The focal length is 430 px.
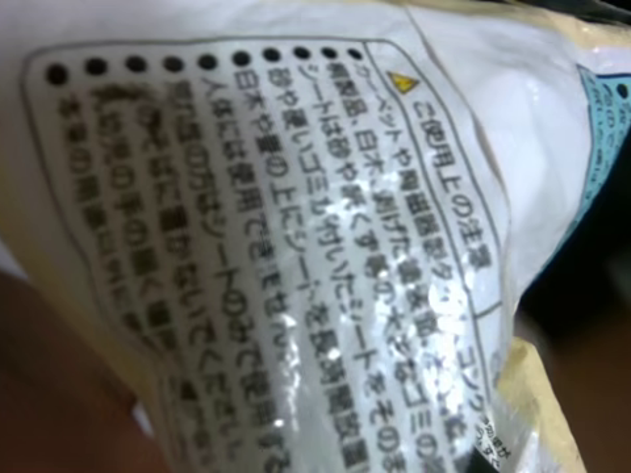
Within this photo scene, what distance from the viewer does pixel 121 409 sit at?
1.768 feet

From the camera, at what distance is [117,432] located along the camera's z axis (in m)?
0.516

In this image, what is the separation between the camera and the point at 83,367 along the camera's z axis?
0.536m

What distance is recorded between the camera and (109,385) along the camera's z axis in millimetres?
545

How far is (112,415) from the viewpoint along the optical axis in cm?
52.4

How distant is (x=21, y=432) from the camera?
0.442 m

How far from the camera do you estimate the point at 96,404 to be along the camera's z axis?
51.8 cm

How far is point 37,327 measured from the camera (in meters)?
0.522
